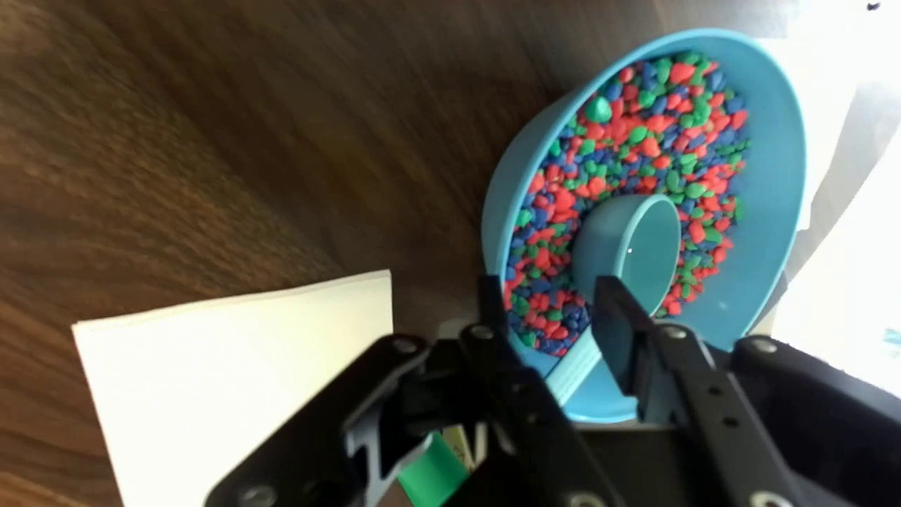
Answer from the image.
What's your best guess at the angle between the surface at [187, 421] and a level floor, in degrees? 0°
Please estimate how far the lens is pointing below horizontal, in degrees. 55°
